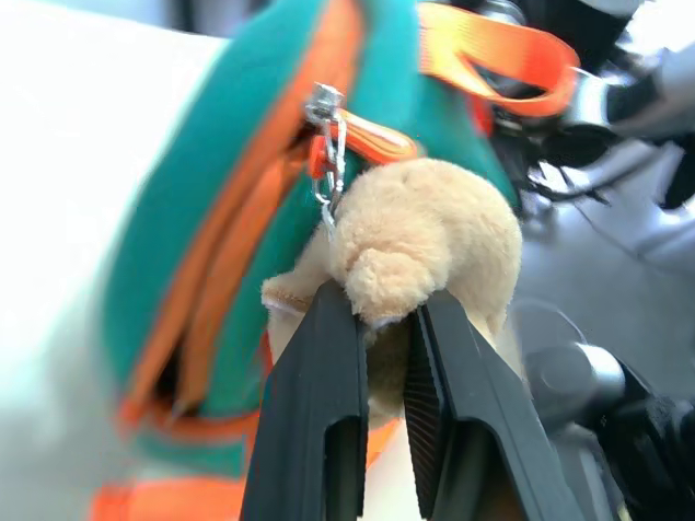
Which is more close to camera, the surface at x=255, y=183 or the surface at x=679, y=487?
the surface at x=255, y=183
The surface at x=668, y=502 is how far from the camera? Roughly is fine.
32 centimetres
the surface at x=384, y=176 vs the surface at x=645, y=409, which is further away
the surface at x=645, y=409
